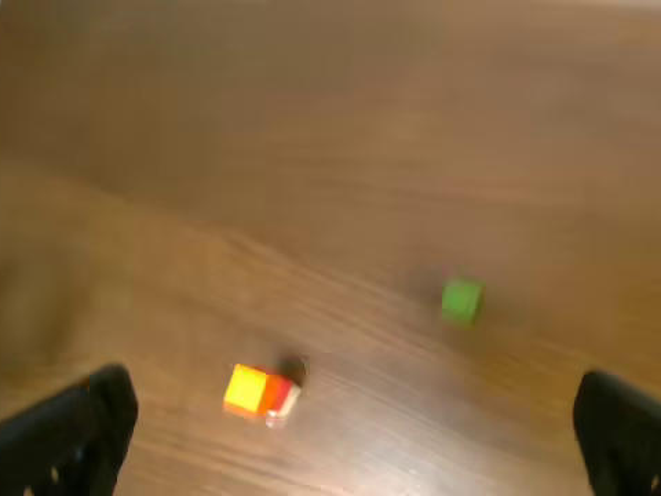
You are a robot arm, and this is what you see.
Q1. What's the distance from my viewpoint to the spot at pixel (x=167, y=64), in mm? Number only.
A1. 567

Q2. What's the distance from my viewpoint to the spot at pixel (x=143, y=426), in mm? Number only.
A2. 404

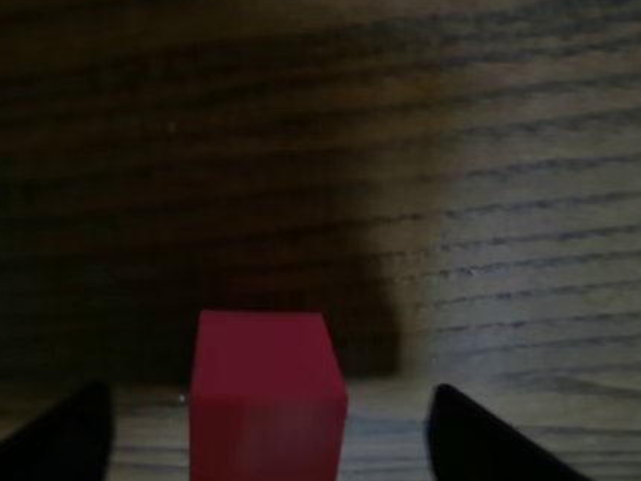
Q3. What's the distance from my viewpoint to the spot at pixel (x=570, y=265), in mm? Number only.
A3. 109

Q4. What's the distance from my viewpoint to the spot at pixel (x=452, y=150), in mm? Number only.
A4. 95

